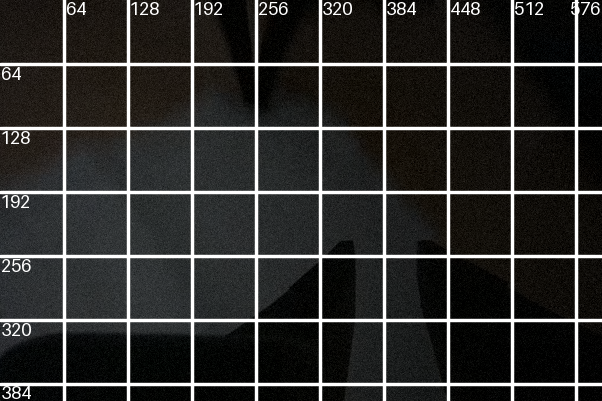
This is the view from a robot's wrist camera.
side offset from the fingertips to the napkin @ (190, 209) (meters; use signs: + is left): +0.096
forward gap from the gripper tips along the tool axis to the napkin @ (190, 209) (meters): 0.084
